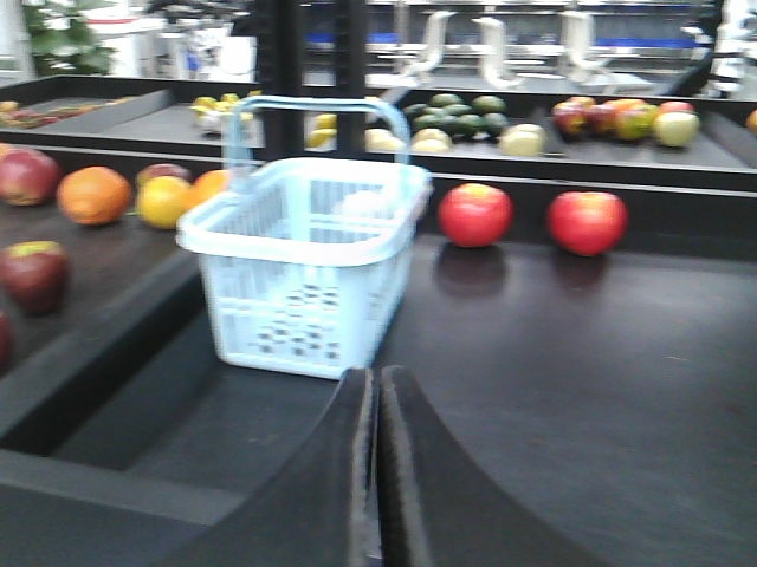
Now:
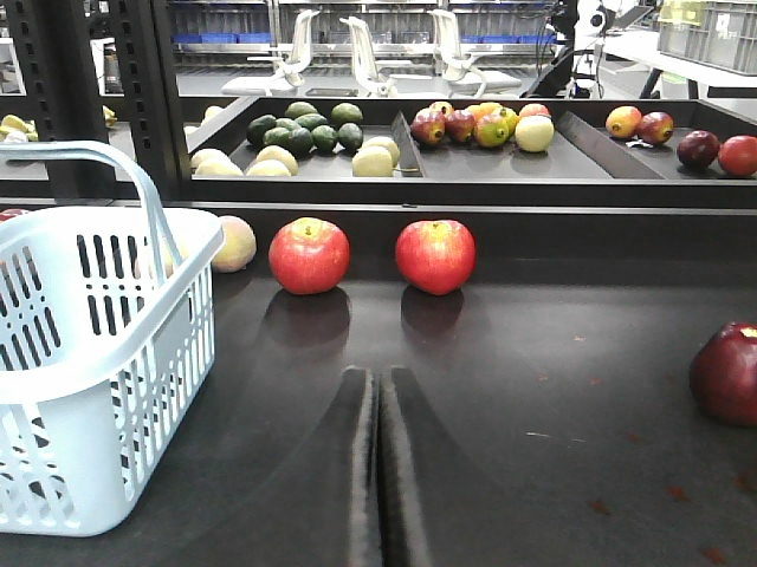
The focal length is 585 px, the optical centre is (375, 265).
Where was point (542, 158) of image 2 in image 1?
[682, 152]
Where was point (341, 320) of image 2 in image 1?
[500, 269]
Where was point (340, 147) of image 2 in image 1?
[483, 134]
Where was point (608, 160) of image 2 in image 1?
[750, 155]
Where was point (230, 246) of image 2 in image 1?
hidden
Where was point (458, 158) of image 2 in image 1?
[598, 148]
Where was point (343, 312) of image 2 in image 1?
[501, 263]
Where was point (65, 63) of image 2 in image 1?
[284, 51]
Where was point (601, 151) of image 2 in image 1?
[743, 148]
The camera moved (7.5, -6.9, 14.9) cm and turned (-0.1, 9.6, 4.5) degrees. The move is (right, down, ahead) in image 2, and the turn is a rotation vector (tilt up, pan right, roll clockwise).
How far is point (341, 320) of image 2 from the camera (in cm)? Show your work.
Same point in image 1: (500, 269)
Lens distortion: small
Without the rotation = (500, 269) rotated by (0.1, -9.6, -4.5) degrees = (400, 262)
Disparity in x = 400 - 341 = 59 px
Pixels from centre = 400 - 375 = 25 px
Depth = (focal length × move right - pixels from centre × move ahead) / disparity = (585 × 7.5 - 25 × 14.9) / 59 = (4387.5 - 372.5) / 59 = 4015 / 59 = 68.1 cm
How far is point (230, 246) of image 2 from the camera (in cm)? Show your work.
Same point in image 1: hidden, so can't triangulate
Estimated depth ≈ 75.7 cm
